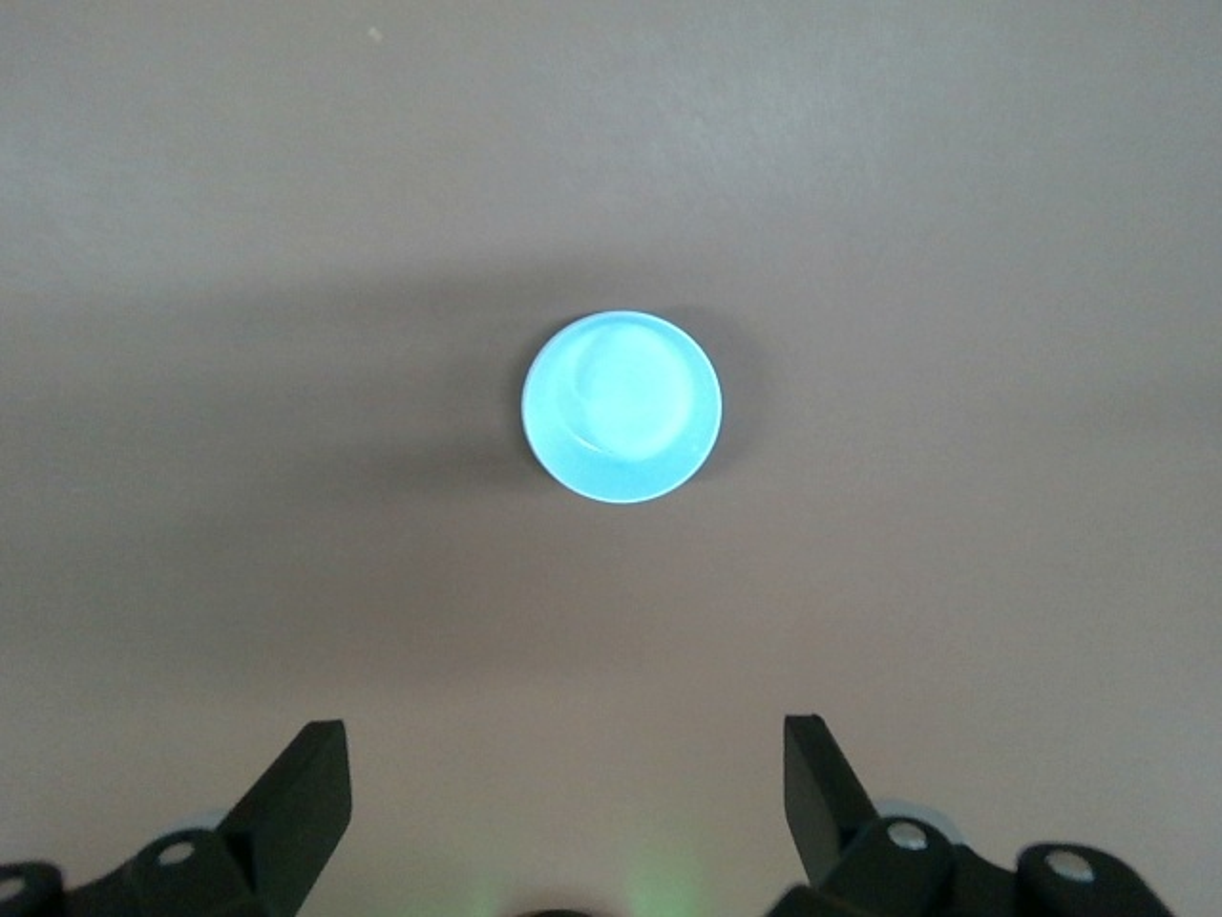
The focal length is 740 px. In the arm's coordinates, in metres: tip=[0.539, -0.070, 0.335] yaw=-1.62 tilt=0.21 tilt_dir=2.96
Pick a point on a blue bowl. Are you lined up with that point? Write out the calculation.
Blue bowl: at (621, 407)
Going straight down, the gripper lands at: (608, 383)
Error right in the picture: about 0.008 m
Error up in the picture: about -0.018 m
Picture right, in the arm's axes = (cos(yaw), sin(yaw)) = (cos(-1.62), sin(-1.62)) = (-0.049, -0.999)
Picture up, in the arm's axes = (-sin(yaw), cos(yaw)) = (0.999, -0.049)
Move = error right * picture right + error up * picture up = 0.008 * (-0.049, -0.999) + (-0.018) * (0.999, -0.049) = (-0.018, -0.007) m
New position = tip + move = (0.539, -0.070) + (-0.018, -0.007) = (0.521, -0.077) m
Distance to move = sqrt((-0.018)^2 + (-0.007)^2) = 0.019 m
Lined up (within 0.02 m)? 0.019 < 0.02, so yes
